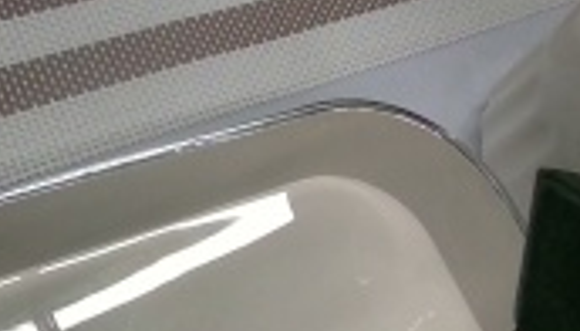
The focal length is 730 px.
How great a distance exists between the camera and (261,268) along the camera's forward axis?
148 millimetres

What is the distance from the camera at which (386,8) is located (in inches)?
7.59

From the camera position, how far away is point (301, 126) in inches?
5.60

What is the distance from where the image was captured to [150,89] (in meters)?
0.159

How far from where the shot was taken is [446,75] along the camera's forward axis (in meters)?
0.190

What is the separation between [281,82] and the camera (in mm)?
172

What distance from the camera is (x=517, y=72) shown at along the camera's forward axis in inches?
6.81

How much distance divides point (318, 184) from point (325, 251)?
0.014 metres

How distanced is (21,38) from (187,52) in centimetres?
3.7

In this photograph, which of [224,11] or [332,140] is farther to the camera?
[224,11]

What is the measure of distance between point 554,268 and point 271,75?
0.295 feet

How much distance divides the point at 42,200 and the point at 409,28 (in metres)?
0.110

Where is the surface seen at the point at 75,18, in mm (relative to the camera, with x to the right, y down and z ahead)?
(-48, -33, 160)

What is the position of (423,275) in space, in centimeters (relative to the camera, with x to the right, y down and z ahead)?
(2.7, 2.3, 15.9)

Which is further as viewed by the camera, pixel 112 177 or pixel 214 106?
pixel 214 106

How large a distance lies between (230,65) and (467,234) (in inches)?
2.47

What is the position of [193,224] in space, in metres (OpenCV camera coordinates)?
(-0.020, 0.012, 0.146)

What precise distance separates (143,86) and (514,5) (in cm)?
10.8

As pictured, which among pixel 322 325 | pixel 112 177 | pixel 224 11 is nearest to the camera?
pixel 112 177

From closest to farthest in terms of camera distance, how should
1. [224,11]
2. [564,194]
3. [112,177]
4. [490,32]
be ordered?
[564,194] < [112,177] < [224,11] < [490,32]

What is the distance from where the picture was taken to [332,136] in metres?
0.148

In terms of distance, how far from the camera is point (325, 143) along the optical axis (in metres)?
0.149

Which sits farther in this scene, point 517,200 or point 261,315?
point 517,200
